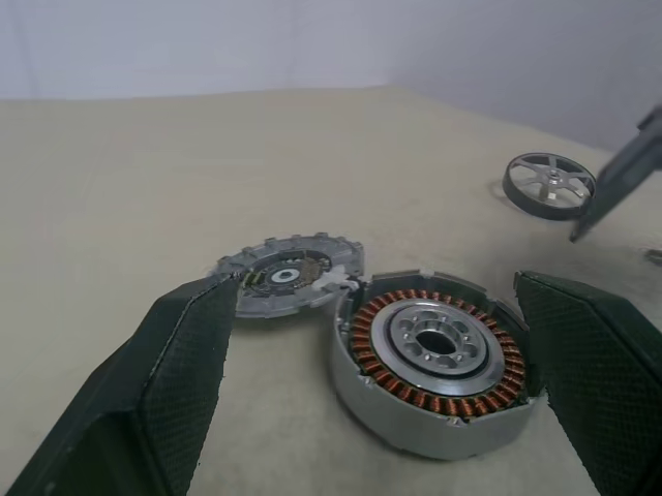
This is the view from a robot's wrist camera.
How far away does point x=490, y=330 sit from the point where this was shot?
approx. 18.5 centimeters
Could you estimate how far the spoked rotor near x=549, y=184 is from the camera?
approx. 35.8 centimeters
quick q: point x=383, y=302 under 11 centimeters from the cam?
no
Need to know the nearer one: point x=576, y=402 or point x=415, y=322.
point x=576, y=402
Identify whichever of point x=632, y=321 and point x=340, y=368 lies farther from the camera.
point x=340, y=368
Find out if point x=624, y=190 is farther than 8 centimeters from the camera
yes
